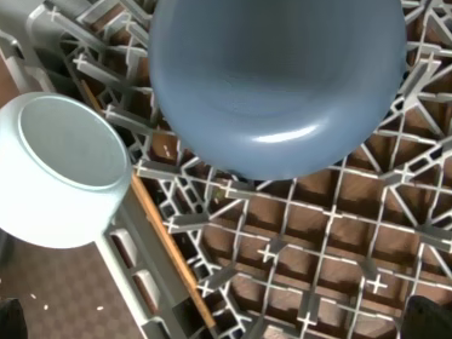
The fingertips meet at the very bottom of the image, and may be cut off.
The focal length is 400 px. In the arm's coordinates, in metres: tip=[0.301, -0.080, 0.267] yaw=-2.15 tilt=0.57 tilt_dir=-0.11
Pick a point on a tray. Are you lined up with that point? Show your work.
Tray: pixel (310, 250)
Where the gripper would land: (301, 247)
Error right in the picture ≈ 0.008 m
Error up in the picture ≈ -0.002 m
Picture right, in the arm's axes = (cos(yaw), sin(yaw)) = (cos(-2.15), sin(-2.15)) = (-0.547, -0.837)
Picture up, in the arm's axes = (-sin(yaw), cos(yaw)) = (0.837, -0.547)
Move = error right × picture right + error up × picture up = 0.008 × (-0.547, -0.837) + (-0.002) × (0.837, -0.547) = (-0.006, -0.006) m
Target = tip + move = (0.301, -0.080) + (-0.006, -0.006) = (0.295, -0.086) m
Length of the move = √((-0.006)² + (-0.006)²) = 0.008 m
Lined up (within 0.02 m)? 0.008 < 0.02, so yes
